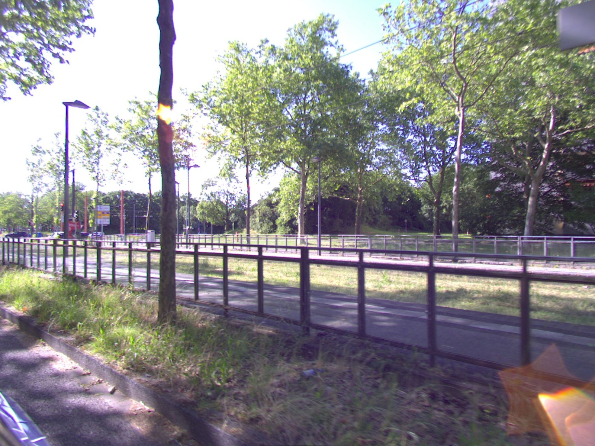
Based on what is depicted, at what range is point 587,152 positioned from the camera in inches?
1507

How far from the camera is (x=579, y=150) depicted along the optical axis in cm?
3750

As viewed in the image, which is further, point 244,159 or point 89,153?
point 89,153

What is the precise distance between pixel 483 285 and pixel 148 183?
26.7 m

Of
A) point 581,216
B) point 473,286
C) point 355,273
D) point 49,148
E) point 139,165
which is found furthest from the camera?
point 49,148

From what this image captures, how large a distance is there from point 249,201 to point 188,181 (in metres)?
36.0

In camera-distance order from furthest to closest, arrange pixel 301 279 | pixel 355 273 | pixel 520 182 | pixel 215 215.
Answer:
pixel 215 215 > pixel 520 182 > pixel 355 273 > pixel 301 279

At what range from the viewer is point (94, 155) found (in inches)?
1426

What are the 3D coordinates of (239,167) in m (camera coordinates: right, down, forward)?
(-5.94, -5.59, 38.47)

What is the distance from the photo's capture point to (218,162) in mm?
36028

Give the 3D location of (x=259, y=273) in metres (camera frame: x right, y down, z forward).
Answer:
(-1.26, 1.63, 12.38)

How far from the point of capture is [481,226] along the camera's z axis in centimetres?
3439

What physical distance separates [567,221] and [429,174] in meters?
13.0

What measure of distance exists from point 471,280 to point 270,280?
564 centimetres

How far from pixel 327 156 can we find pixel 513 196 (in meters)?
16.9

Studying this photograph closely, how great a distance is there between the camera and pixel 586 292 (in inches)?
320

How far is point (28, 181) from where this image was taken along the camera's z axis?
157 ft

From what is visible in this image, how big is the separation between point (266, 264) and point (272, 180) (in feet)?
85.7

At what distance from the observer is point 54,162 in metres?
44.0

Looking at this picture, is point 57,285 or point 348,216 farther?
point 348,216

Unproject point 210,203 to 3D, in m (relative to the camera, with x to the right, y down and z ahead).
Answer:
(-15.29, -3.33, 65.34)

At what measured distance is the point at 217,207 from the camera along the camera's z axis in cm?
6728

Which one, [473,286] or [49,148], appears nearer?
[473,286]
